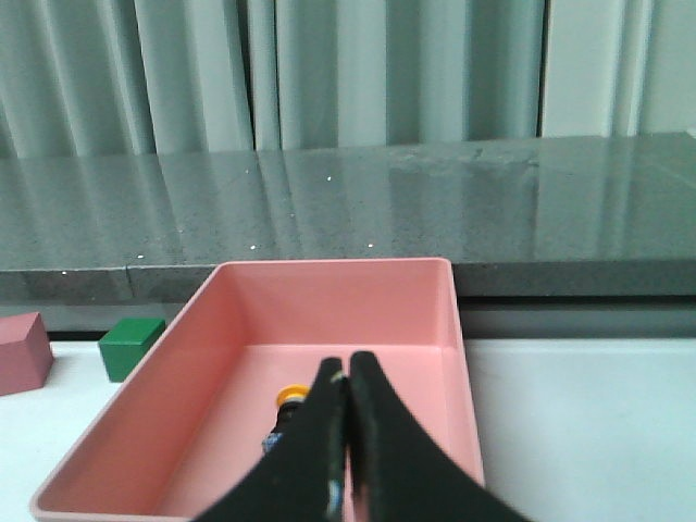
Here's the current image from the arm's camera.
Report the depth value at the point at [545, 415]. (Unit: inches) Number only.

17.8

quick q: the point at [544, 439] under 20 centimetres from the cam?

no

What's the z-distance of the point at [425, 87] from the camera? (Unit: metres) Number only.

1.124

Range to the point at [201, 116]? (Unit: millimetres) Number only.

1166

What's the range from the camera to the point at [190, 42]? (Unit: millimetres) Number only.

1099

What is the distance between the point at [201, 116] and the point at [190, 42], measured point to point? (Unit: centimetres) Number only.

15.0

